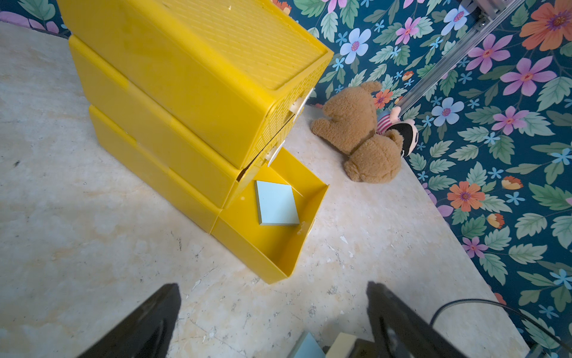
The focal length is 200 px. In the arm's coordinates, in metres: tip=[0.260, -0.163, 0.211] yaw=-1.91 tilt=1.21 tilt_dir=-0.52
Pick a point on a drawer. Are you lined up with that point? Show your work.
Drawer: pixel (231, 71)
Where the gripper would land, going straight down: (204, 332)
Offset right in the image ≈ -0.048 m (as if seen from straight overhead; perspective puts the point's pixel right of the landing spot)
Offset up in the image ≈ 0.121 m
Image right, in the arm's axes = (cos(yaw), sin(yaw)) = (cos(-1.91), sin(-1.91)) = (-0.333, -0.943)
Image up, in the arm's axes = (-sin(yaw), cos(yaw)) = (0.943, -0.333)
Move = offset right · image right + offset up · image up = -0.048 · (-0.333, -0.943) + 0.121 · (0.943, -0.333) = (0.130, 0.005) m
Goal = tip + move = (0.260, -0.163) + (0.130, 0.005) = (0.390, -0.158) m
Length of the move = √(0.130² + 0.005²) = 0.130 m
Lined up (within 0.02 m)? 0.130 ≥ 0.02, so no
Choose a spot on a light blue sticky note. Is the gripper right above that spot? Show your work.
Light blue sticky note: pixel (275, 195)
Where the gripper would land, going straight down: (204, 332)
Offset right in the image ≈ 0.079 m
Offset up in the image ≈ 0.193 m
Image right, in the arm's axes = (cos(yaw), sin(yaw)) = (cos(-1.91), sin(-1.91)) = (-0.333, -0.943)
Image up, in the arm's axes = (-sin(yaw), cos(yaw)) = (0.943, -0.333)
Move = offset right · image right + offset up · image up = 0.079 · (-0.333, -0.943) + 0.193 · (0.943, -0.333) = (0.156, -0.139) m
Goal = tip + move = (0.260, -0.163) + (0.156, -0.139) = (0.416, -0.302) m
Length of the move = √(0.156² + (-0.139)²) = 0.209 m
Lined up (within 0.02 m)? 0.209 ≥ 0.02, so no
